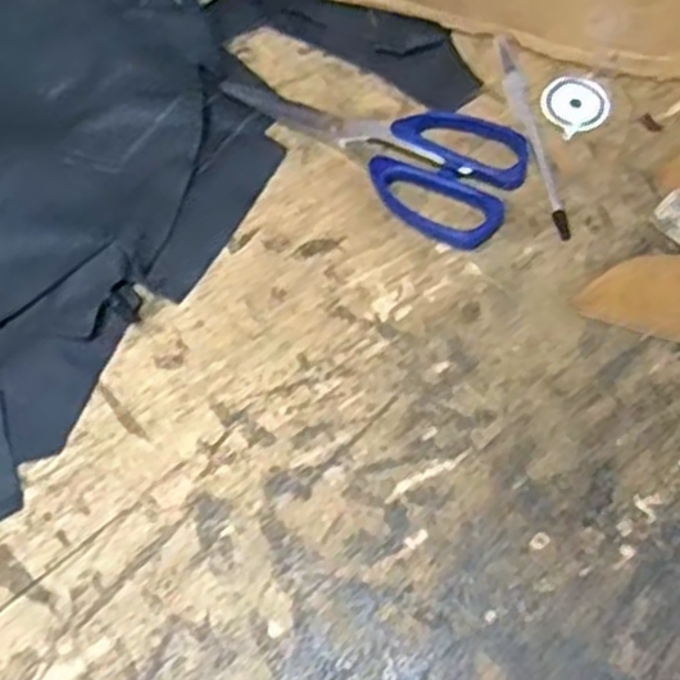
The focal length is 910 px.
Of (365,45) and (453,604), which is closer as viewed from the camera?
(453,604)

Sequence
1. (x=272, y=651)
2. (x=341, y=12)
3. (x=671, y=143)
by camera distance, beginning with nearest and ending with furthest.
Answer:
(x=272, y=651)
(x=671, y=143)
(x=341, y=12)

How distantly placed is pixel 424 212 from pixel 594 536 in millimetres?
205

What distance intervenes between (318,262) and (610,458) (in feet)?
0.609

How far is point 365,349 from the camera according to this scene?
1.534 feet

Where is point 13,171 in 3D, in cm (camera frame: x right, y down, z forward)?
(-16.6, -8.6, 51.0)

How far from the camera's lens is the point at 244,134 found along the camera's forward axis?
0.535 metres

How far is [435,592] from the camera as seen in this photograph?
405 millimetres

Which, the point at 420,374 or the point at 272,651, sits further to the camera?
the point at 420,374

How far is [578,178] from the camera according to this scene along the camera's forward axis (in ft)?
1.668

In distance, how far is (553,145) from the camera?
1.711ft

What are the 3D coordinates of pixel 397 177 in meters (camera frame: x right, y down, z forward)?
(0.034, -0.089, 0.511)

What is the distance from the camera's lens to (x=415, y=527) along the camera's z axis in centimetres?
42.1

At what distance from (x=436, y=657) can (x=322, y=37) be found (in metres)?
0.374

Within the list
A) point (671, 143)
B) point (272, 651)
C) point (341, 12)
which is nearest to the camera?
point (272, 651)

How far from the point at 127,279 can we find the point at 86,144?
0.269 feet

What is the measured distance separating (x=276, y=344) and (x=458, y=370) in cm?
9.4

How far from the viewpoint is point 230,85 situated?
548 mm

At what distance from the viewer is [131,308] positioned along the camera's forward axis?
48.4 cm

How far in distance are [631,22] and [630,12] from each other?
1.1cm

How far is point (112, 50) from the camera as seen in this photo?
0.539 metres

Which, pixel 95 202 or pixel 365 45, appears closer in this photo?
pixel 95 202

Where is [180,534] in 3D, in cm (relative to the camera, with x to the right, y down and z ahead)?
(-7.2, 9.0, 42.7)
